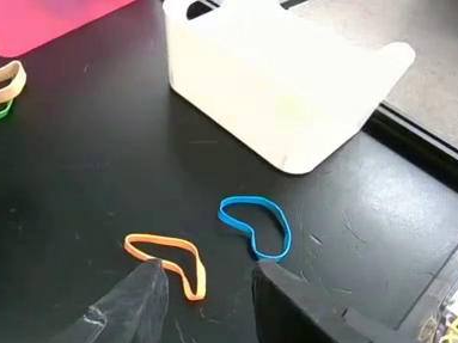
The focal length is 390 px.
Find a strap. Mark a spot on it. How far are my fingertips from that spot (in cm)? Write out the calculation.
Where the fingertips would meet: pixel (215, 278), depth ~ 10.9 cm
Strap: pixel (239, 198), depth ~ 32.2 cm
Ahead = object depth - fingertip depth = 32.2 - 10.9 = 21.3 cm
Right of the fingertips ~ 4.1 cm
Down from the fingertips ~ -2.9 cm
Distance = sqrt(ahead**2 + right**2 + down**2) = sqrt(21.3**2 + 4.1**2 + (-2.9)**2) = 21.9 cm
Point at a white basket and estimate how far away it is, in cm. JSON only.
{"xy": [289, 85], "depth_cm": 28.4}
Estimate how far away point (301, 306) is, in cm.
7.4
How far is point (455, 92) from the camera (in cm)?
182.1
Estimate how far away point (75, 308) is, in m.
0.26
